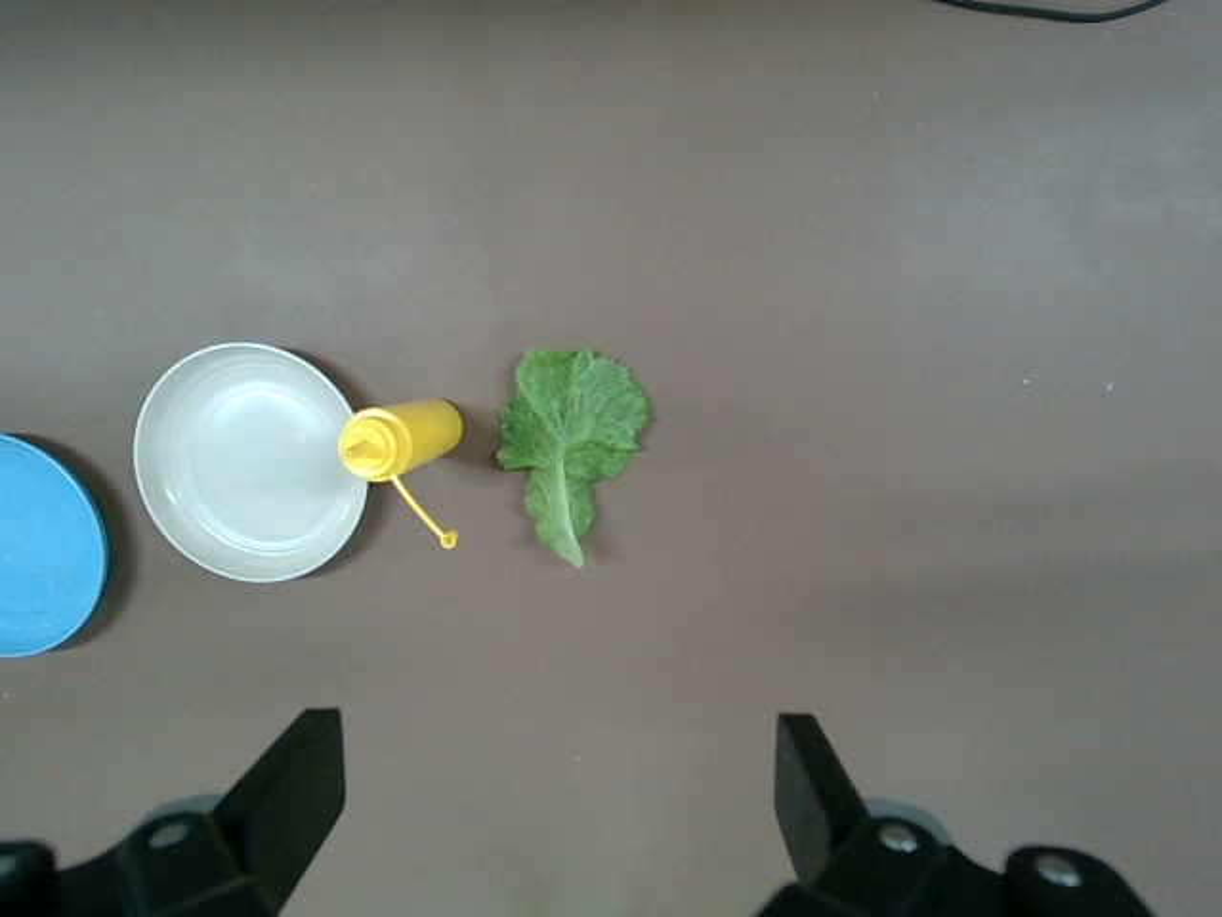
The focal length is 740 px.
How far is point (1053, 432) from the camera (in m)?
0.581
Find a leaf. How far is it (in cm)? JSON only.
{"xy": [575, 419], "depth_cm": 58.4}
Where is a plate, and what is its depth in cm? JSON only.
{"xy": [249, 488], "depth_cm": 62.1}
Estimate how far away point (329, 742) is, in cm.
14.3
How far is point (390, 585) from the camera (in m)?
0.635
